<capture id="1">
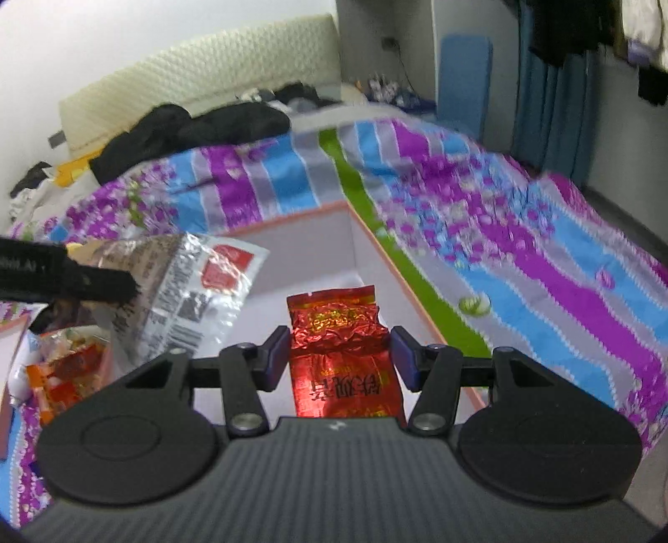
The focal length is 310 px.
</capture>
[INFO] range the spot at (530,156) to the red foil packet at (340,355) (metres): 2.33
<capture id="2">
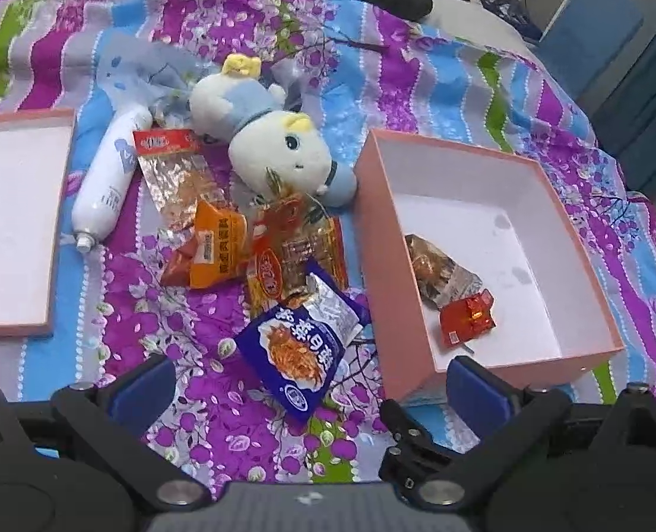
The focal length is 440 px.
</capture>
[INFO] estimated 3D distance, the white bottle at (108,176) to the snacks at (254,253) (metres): 0.21
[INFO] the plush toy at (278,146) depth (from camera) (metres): 0.53
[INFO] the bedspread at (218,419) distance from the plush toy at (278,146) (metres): 0.32
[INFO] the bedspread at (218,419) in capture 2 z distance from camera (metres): 0.42
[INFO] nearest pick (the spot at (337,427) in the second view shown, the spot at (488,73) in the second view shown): spot at (337,427) in the second view shown
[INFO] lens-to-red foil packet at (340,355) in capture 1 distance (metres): 0.13
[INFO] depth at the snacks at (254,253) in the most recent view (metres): 0.49
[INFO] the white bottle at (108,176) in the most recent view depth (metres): 0.49
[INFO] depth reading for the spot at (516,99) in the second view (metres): 0.88
